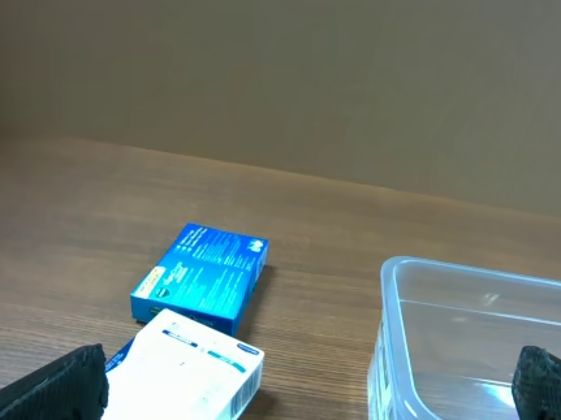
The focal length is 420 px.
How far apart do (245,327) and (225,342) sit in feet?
0.254

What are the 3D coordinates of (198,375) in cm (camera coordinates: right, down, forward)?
(-4.7, 9.6, 24.9)

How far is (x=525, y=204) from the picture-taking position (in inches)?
24.09

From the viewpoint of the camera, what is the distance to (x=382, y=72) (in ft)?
1.817

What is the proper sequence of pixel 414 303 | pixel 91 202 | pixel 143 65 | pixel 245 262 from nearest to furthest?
1. pixel 414 303
2. pixel 245 262
3. pixel 91 202
4. pixel 143 65

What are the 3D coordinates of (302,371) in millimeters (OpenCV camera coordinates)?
(17, 122, 315)

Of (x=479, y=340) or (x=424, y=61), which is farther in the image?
(x=424, y=61)

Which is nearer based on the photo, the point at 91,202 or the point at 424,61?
the point at 91,202

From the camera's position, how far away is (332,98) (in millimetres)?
581

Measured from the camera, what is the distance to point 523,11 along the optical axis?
494 millimetres

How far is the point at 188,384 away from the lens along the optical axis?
24.2 cm

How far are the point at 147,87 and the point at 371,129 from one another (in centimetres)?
32.1

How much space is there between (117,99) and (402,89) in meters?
0.404

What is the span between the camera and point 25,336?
1.059 feet

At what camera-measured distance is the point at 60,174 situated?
555 millimetres

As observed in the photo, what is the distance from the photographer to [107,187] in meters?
0.537

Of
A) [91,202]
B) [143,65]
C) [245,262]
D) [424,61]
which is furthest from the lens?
[143,65]

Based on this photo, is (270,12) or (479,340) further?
(270,12)

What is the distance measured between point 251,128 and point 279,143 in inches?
1.78

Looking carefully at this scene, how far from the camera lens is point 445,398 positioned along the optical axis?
30.3cm

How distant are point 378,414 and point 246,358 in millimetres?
86

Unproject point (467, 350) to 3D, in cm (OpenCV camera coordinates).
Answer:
(13.9, 10.5, 30.1)

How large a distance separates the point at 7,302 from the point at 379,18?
1.623ft
